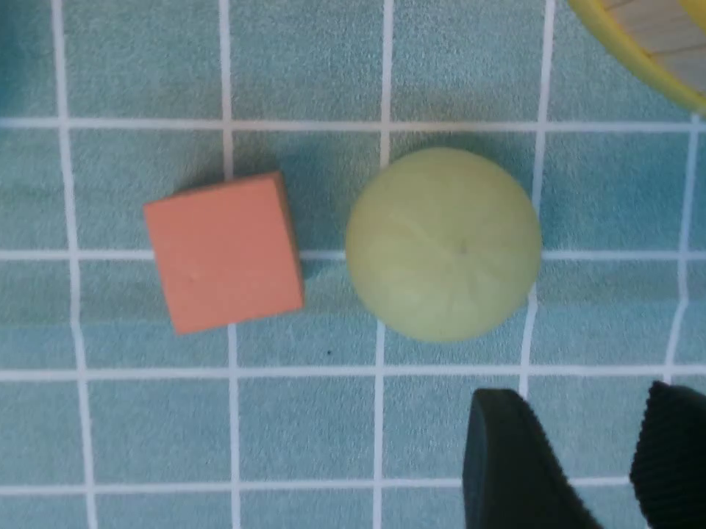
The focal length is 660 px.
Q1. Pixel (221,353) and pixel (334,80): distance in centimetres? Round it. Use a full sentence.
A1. The real-world distance between pixel (221,353) and pixel (334,80) is approximately 9 cm.

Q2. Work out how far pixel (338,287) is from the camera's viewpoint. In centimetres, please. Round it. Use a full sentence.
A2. In this image, the depth of pixel (338,287) is roughly 21 cm.

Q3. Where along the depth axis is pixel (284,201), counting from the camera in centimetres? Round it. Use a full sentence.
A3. Relative to the camera, pixel (284,201) sits at a depth of 19 cm.

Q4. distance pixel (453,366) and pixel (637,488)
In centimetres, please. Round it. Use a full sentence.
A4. The actual distance between pixel (453,366) and pixel (637,488) is close to 10 cm.

